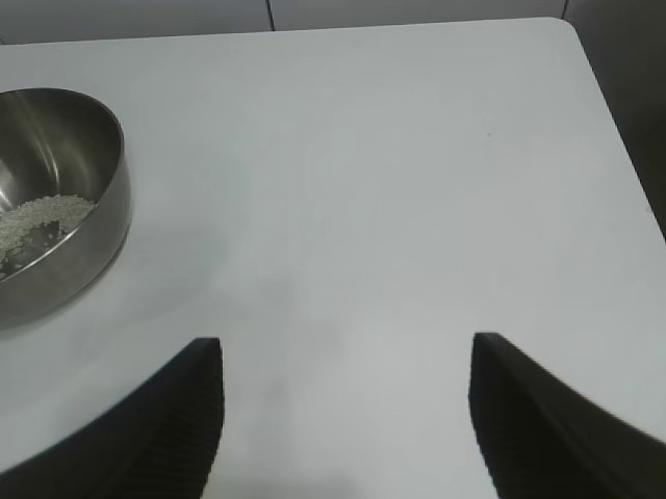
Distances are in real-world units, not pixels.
Measure the straight-line distance from the point at 141,405 to the point at 491,287. Roughly is fine. About 320 millimeters
Depth of the point at 190,110 from the viewer? Roughly is fine. About 532 millimeters
Less than 210 millimeters from the camera: is that where the point at 50,279 is? Nope
